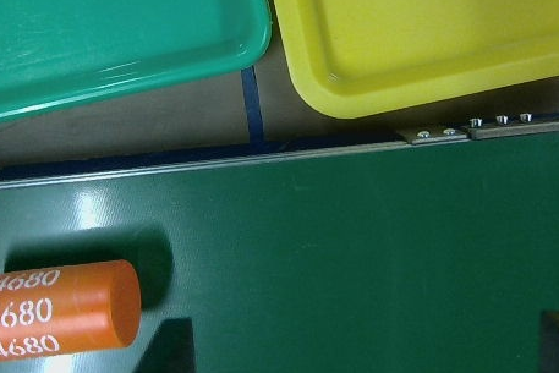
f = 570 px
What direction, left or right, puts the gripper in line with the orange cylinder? Left
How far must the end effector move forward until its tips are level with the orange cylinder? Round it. 14cm
